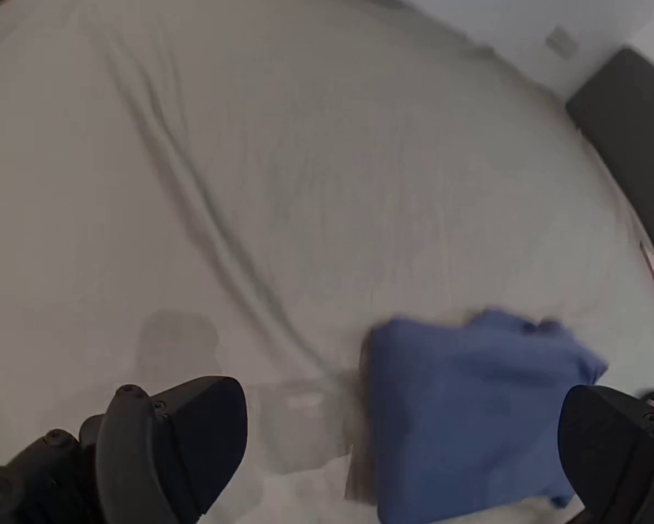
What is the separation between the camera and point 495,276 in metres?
0.309

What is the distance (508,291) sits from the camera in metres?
0.305

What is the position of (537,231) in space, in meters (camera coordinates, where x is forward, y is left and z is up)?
(0.390, -0.309, 0.044)

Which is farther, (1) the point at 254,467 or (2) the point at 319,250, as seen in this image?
(2) the point at 319,250

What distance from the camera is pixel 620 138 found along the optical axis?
0.804m

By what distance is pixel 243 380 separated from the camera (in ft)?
0.618

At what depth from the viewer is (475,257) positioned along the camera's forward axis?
1.027 ft

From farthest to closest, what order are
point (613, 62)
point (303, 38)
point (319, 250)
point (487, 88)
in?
point (613, 62) → point (487, 88) → point (303, 38) → point (319, 250)

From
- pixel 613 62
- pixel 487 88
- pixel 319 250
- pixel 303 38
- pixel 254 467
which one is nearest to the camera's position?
pixel 254 467

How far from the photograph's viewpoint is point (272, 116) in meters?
0.315

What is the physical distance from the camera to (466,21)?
93.2cm

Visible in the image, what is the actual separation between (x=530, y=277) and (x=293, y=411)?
12.51 inches

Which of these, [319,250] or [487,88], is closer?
[319,250]

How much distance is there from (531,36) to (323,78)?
122.7 cm

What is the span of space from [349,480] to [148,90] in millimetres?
389

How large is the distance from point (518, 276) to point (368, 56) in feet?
1.491

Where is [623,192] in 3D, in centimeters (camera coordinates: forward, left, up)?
(78.7, -110.4, 25.7)

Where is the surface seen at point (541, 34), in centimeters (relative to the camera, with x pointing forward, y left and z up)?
(87.8, -86.0, 99.5)

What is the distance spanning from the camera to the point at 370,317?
0.783 feet

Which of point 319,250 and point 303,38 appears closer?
point 319,250

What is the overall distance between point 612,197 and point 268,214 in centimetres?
106.7

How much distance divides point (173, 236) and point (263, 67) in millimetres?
269

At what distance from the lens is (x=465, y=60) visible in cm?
73.9
